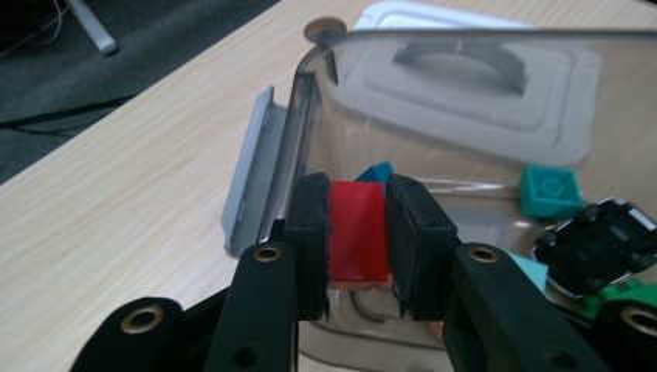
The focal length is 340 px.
Relative to the spot at pixel column 464, row 264, the glossy red block seen at column 357, row 231 is further back by four centimetres.
The picture puts the spot at pixel column 44, row 89 at a depth of one hundred thirty-two centimetres.
The spot at pixel column 227, row 202 lies at roughly fifteen centimetres from the camera.
The depth offset of the spot at pixel column 132, row 39 relative to the spot at pixel column 155, row 256 is one hundred sixteen centimetres.
The camera sees the spot at pixel column 203, row 281 at a depth of twenty-six centimetres.
The spot at pixel column 146, row 75 sits one hundred thirty-one centimetres from the camera.
